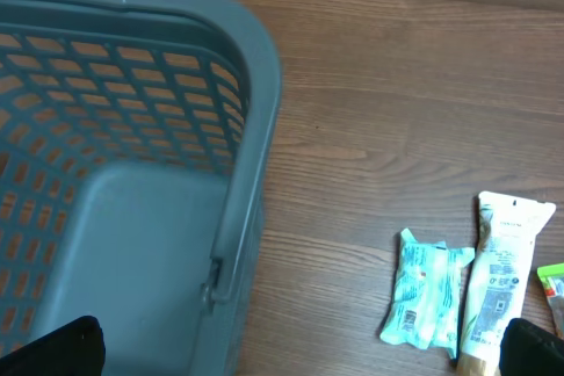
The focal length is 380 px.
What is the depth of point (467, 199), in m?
0.46
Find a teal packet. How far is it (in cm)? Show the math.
Position in the image: (420, 325)
Edges: (418, 347), (439, 242)
Size in pixels = sqrt((439 - 418)**2 + (347 - 242)**2) = 107 px
True size ~ 11.5 cm
Depth = focal length * true size / size in pixels = 380 * 11.5 / 107 = 40.8 cm
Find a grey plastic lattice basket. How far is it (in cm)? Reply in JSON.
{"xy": [103, 95], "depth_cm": 32.4}
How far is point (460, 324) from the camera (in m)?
0.41
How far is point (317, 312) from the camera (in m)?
0.44
